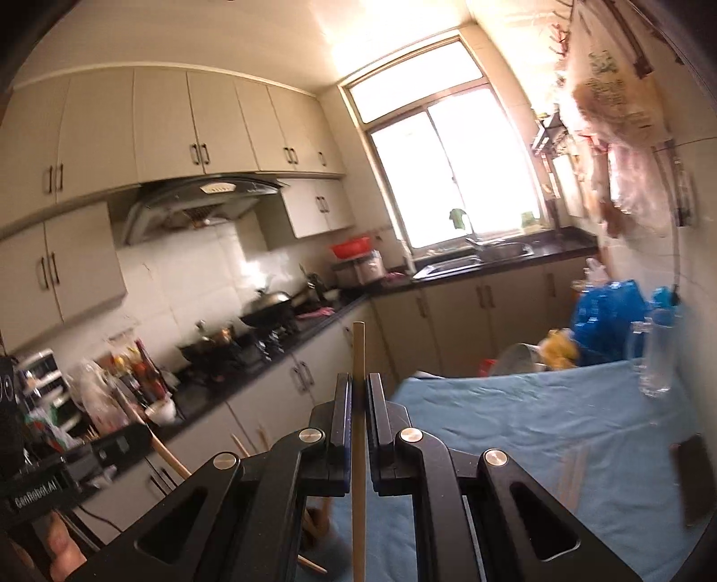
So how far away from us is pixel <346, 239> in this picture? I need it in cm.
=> 235.4cm
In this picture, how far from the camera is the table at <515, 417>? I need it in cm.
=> 43.4cm
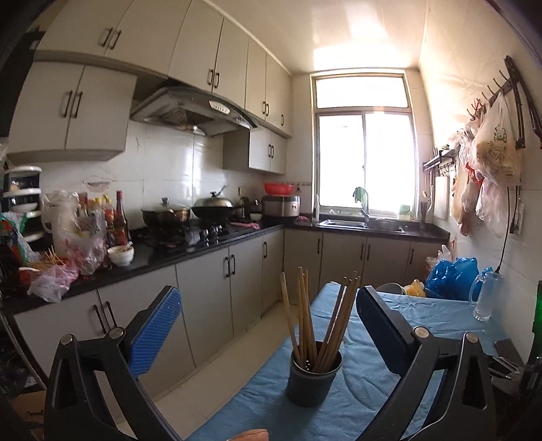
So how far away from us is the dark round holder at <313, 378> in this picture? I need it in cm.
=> 23.3cm
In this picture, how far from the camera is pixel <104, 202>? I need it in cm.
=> 82.4cm
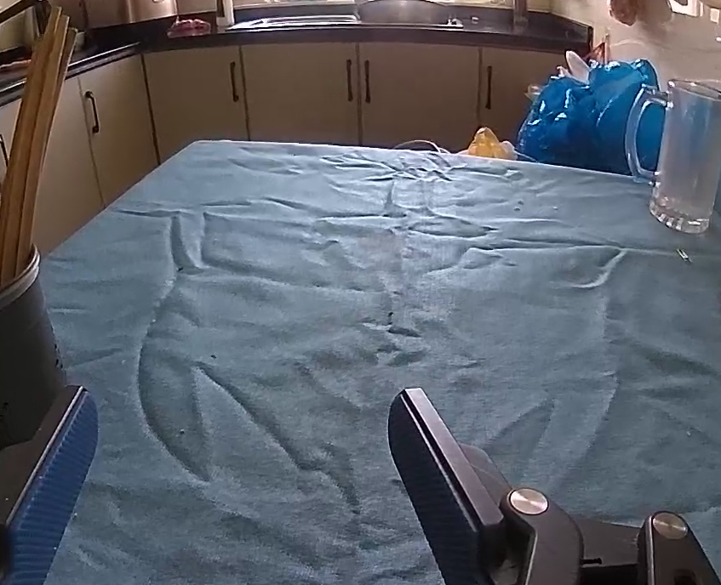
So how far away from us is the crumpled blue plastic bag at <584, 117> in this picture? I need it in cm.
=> 78.1cm
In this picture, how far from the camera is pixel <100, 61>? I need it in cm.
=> 128.7cm
